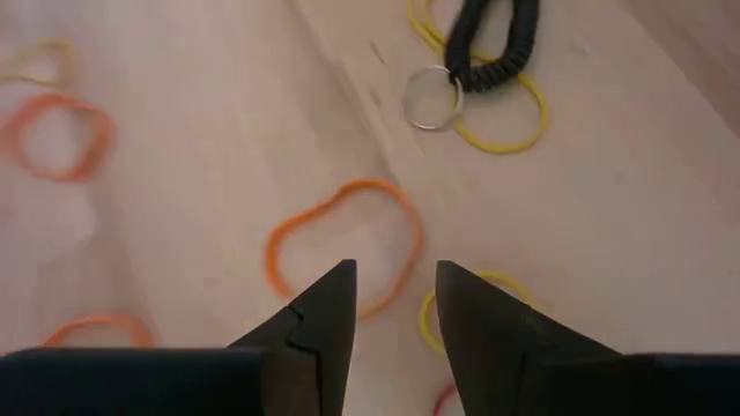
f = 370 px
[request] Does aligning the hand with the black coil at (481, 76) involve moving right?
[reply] yes
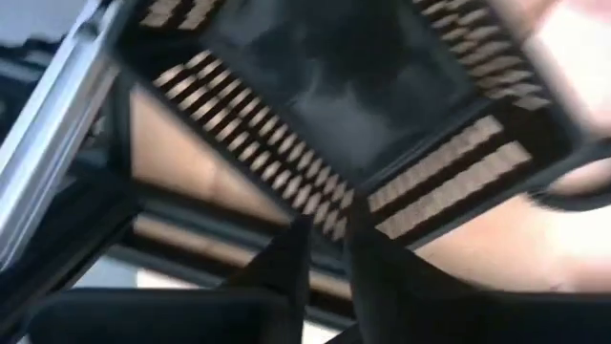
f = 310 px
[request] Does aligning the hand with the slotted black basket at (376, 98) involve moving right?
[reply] yes
